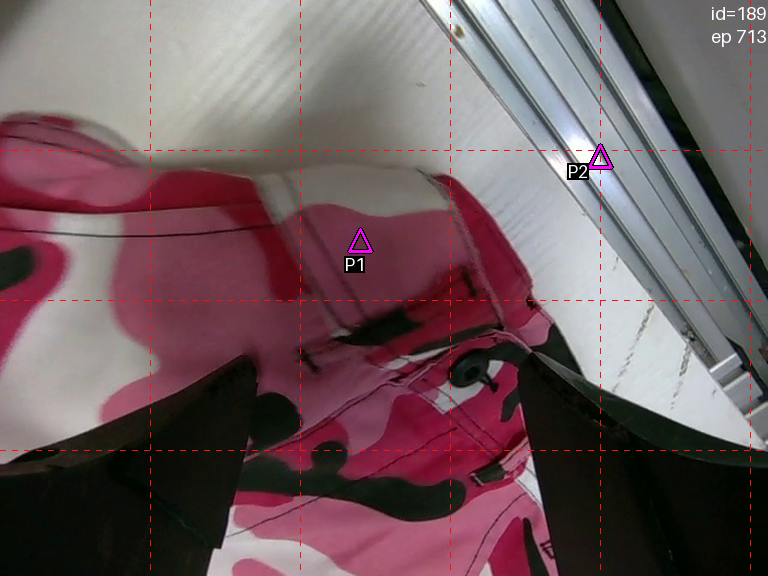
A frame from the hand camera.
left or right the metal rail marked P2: right
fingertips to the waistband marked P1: 4.1 centimetres
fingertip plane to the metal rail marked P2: 9.2 centimetres
